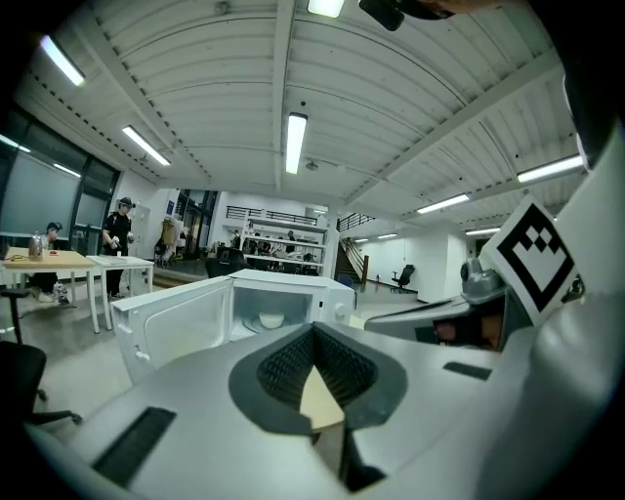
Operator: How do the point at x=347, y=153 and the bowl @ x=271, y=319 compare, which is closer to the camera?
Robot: bowl @ x=271, y=319
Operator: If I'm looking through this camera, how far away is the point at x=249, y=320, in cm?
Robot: 56.4
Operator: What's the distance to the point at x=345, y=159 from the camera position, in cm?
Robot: 239.1
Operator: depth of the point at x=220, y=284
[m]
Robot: 0.384
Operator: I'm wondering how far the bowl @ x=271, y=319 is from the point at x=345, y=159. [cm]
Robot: 277.4
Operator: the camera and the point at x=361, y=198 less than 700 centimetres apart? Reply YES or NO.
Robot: YES
